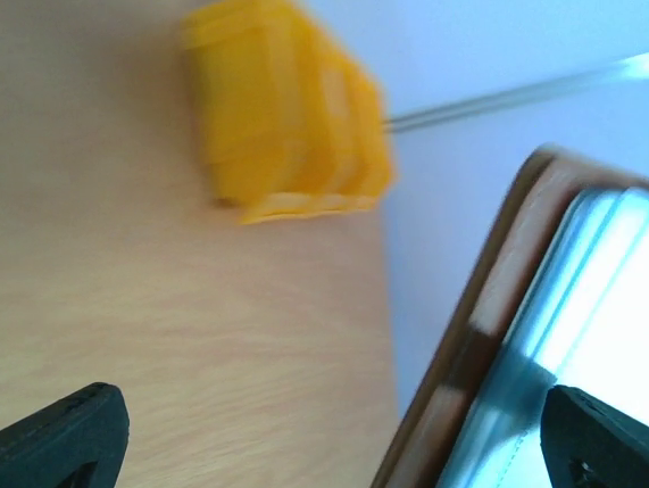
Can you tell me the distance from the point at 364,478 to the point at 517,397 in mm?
543

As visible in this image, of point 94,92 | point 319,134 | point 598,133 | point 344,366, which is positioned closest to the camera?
point 94,92

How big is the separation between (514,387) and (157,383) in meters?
0.231

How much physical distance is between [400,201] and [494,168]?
0.618ft

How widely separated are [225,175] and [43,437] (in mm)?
289

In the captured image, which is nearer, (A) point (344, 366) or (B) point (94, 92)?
(B) point (94, 92)

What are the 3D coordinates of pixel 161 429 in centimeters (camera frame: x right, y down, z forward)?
(-9.8, 11.2, 26.6)

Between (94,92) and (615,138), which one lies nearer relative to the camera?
(94,92)

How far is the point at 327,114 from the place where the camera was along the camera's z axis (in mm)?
418

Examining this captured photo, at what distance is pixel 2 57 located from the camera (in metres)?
0.214

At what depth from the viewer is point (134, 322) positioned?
0.858 feet

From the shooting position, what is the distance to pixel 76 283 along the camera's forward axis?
230 millimetres

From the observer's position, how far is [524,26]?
706 millimetres

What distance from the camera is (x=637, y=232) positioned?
0.306ft

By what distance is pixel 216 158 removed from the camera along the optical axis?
1.119 ft

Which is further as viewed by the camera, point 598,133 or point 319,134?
point 598,133

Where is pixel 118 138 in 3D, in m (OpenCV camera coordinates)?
(-0.126, -0.065, 0.273)

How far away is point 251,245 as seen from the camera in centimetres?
40.0

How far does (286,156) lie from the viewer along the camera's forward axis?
318mm

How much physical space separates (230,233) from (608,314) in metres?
0.311

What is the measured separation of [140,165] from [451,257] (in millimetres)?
654

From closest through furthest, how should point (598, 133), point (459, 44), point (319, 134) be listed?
point (319, 134), point (459, 44), point (598, 133)

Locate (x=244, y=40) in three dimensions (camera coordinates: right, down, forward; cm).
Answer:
(-5.8, -14.8, 32.5)
